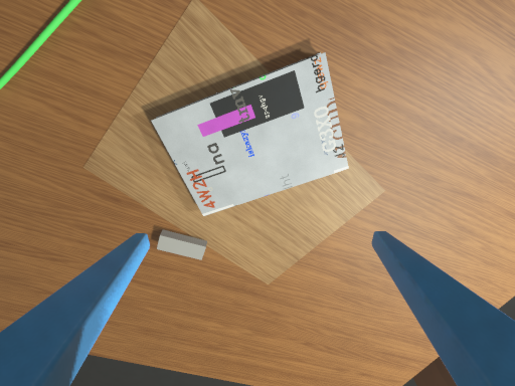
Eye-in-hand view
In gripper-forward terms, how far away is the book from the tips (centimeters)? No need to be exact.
Roughly 18 cm.

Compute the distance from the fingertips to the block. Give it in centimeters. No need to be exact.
Roughly 26 cm.

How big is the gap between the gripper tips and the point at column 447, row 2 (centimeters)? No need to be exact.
Roughly 29 cm.

